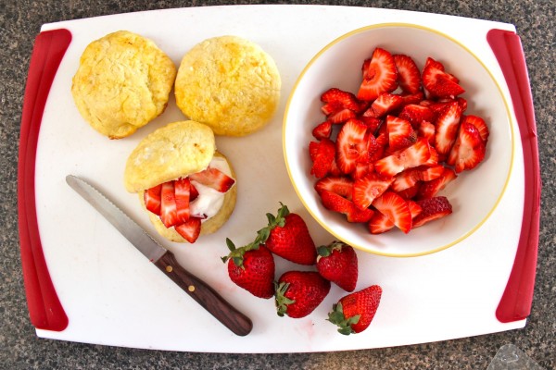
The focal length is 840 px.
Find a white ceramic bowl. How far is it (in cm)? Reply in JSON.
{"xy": [347, 77], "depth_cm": 71.9}
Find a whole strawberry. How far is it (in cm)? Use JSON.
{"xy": [288, 238], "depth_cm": 71.0}
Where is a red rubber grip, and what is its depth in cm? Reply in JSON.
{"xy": [26, 182], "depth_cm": 76.6}
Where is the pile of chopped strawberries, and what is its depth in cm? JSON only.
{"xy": [394, 144], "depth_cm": 68.2}
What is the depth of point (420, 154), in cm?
67.0
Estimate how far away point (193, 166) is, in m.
0.686
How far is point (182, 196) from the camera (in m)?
0.701
